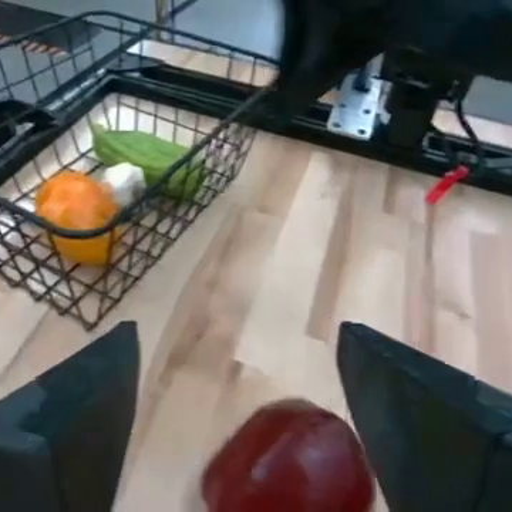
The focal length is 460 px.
From the wrist camera's point of view, how high or low is the apple located at (290, 455) relative to the gripper's aim in centimetres? Answer: 10.7 down
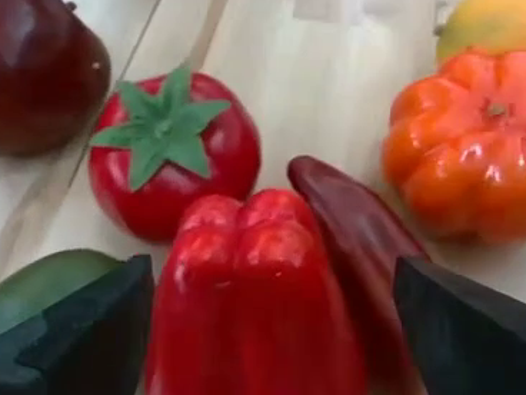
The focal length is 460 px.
From the wrist camera's point of view, how high or low is the green oval toy fruit relative to the gripper's aim in centimetres? Answer: 2.8 down
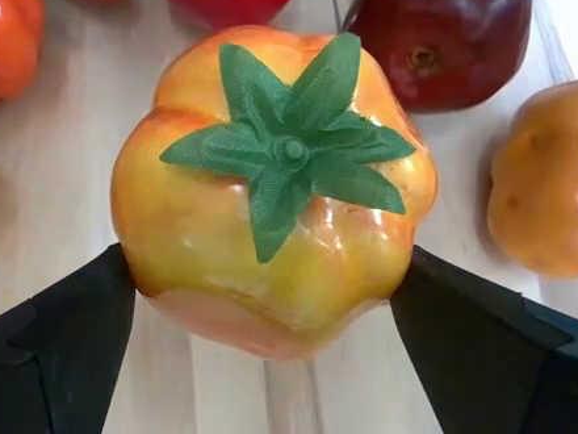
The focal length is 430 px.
From the wrist camera's point of view, how high or low is the orange-yellow tomato located at (272, 184) relative to the gripper's aim in centimetres? Answer: 2.9 up
